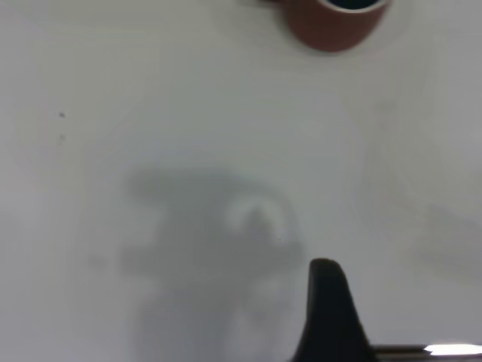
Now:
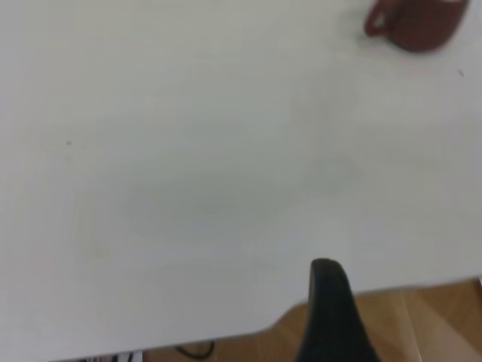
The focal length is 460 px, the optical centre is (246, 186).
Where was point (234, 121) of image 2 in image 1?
[268, 116]
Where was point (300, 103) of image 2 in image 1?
[354, 103]
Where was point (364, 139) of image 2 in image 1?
[420, 164]
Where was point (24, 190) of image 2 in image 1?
[11, 172]
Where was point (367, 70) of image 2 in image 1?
[449, 67]
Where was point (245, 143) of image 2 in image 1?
[277, 149]
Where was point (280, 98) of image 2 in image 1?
[331, 91]
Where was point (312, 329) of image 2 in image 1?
on the gripper
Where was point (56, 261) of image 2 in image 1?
[47, 264]
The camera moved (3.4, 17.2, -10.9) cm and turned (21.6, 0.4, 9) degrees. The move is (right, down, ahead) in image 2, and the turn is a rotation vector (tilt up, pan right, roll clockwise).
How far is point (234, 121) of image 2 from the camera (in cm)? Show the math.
Match in image 1: (268, 116)
Lens distortion: small
With the camera's turn undone = (268, 116) rotated by (-21.6, -0.4, -9) degrees = (268, 289)
Shift in y = 289 - 121 = 168 px
Pixels from centre = 289 - 186 = 103 px
Depth = (focal length * move down - pixels from centre * move ahead) / shift = (460 * 17.2 - 103 * (-10.9)) / 168 = (7912 - (-1122.7)) / 168 = 9034.7 / 168 = 53.8 cm
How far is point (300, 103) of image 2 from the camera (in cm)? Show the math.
Match in image 1: (354, 103)
Lens distortion: small
With the camera's turn undone = (354, 103) rotated by (-21.6, -0.4, -9) degrees = (350, 262)
Shift in y = 262 - 103 = 159 px
Pixels from centre = 262 - 186 = 76 px
Depth = (focal length * move down - pixels from centre * move ahead) / shift = (460 * 17.2 - 76 * (-10.9)) / 159 = (7912 - (-828.4)) / 159 = 8740.4 / 159 = 55.0 cm
